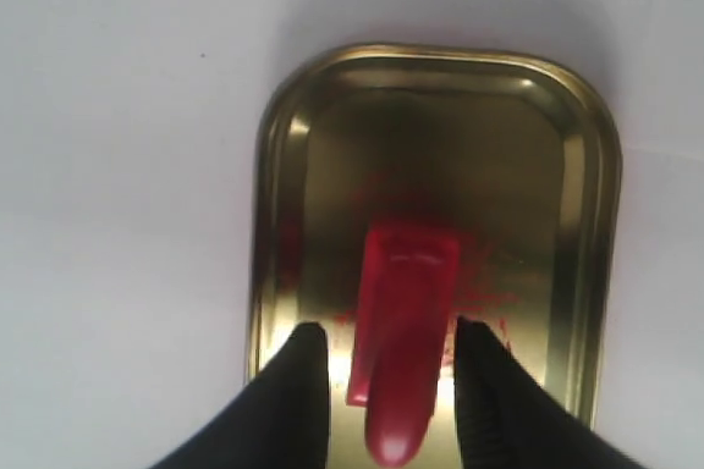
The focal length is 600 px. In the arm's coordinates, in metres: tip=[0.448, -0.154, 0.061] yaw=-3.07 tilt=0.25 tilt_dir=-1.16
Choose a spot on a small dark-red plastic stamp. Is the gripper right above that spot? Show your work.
Small dark-red plastic stamp: at (405, 305)
Where the gripper would land: (391, 365)
Error right in the image ~ 0.003 m
Error up in the image ~ 0.010 m
Image right, in the arm's axes = (cos(yaw), sin(yaw)) = (cos(-3.07), sin(-3.07)) = (-0.997, -0.072)
Image up, in the arm's axes = (-sin(yaw), cos(yaw)) = (0.072, -0.997)
Move = error right * image right + error up * image up = 0.003 * (-0.997, -0.072) + 0.010 * (0.072, -0.997) = (-0.002, -0.010) m
New position = tip + move = (0.448, -0.154) + (-0.002, -0.010) = (0.446, -0.164) m
Length of the move = sqrt((-0.002)**2 + (-0.010)**2) = 0.010 m
Lined up (within 0.02 m)? 0.010 < 0.02, so yes
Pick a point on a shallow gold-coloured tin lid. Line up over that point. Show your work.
Shallow gold-coloured tin lid: at (598, 182)
Where the gripper would land: (391, 365)
Error right in the image ~ 0.050 m
Error up in the image ~ 0.034 m
Image right, in the arm's axes = (cos(yaw), sin(yaw)) = (cos(-3.07), sin(-3.07)) = (-0.997, -0.072)
Image up, in the arm's axes = (-sin(yaw), cos(yaw)) = (0.072, -0.997)
Move = error right * image right + error up * image up = 0.050 * (-0.997, -0.072) + 0.034 * (0.072, -0.997) = (-0.047, -0.037) m
New position = tip + move = (0.448, -0.154) + (-0.047, -0.037) = (0.401, -0.191) m
Length of the move = sqrt((-0.047)**2 + (-0.037)**2) = 0.060 m
Lined up before moving (within 0.02 m)? 0.060 >= 0.02, so no
